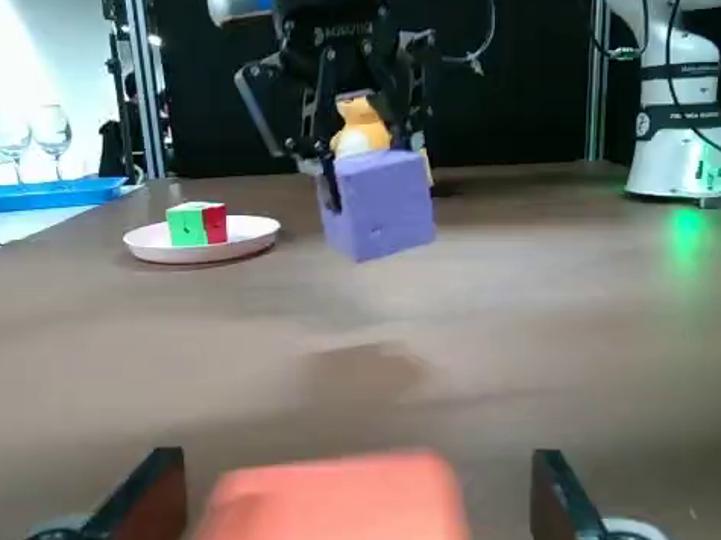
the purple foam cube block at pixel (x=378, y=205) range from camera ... 341 millimetres
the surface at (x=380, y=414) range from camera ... 319 millimetres
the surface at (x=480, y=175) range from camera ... 1334 millimetres
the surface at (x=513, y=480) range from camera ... 255 millimetres
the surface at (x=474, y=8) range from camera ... 1450 millimetres
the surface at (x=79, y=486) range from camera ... 272 millimetres
